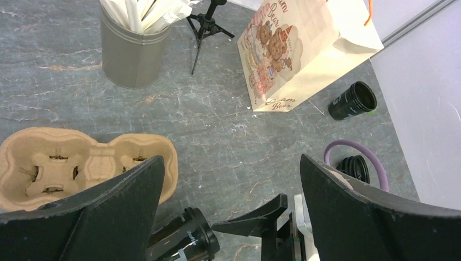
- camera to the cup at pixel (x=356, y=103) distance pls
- approximately 24.2 inches
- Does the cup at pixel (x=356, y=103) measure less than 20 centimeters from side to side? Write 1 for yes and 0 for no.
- 1
